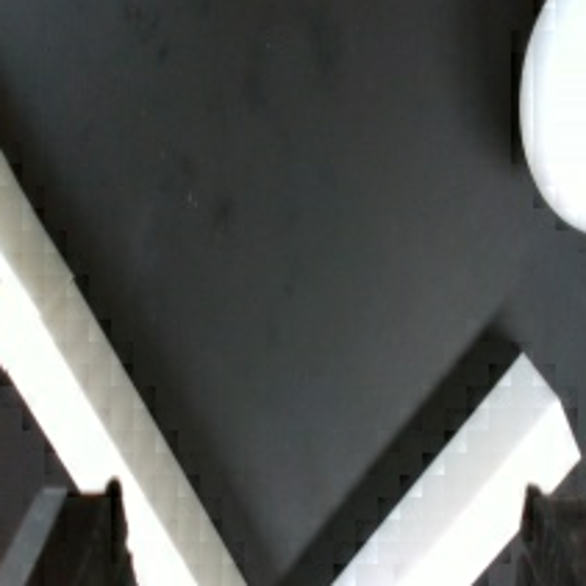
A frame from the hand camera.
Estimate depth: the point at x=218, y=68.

Estimated at 18.8 cm.

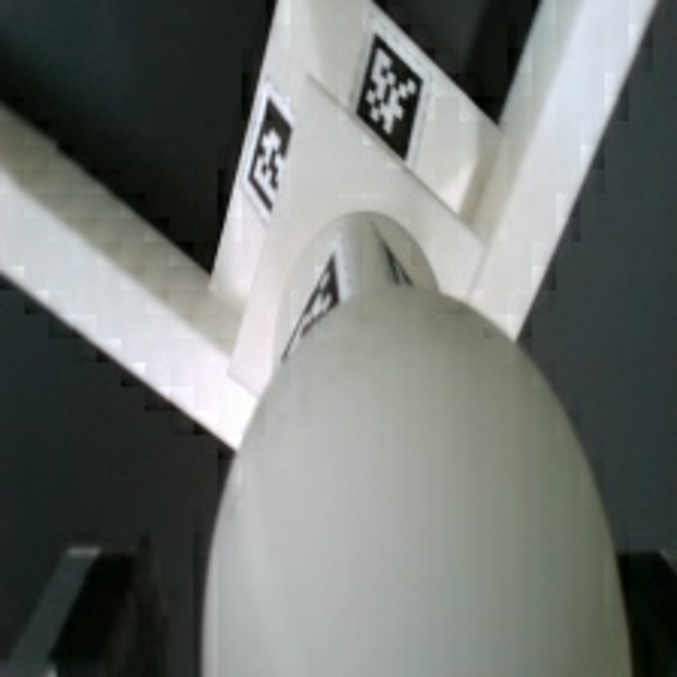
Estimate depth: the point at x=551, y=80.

Estimated at 16.4 cm.

